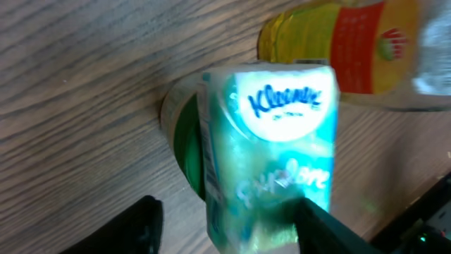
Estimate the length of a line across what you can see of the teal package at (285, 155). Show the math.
True size: about 5.1 cm
Edge pixels: (204, 162), (333, 151)
Apparent size = sqrt((333 - 204)^2 + (162 - 151)^2) = 129 px
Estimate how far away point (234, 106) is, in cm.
7.2
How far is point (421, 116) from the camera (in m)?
0.298
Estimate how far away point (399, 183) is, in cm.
32.2
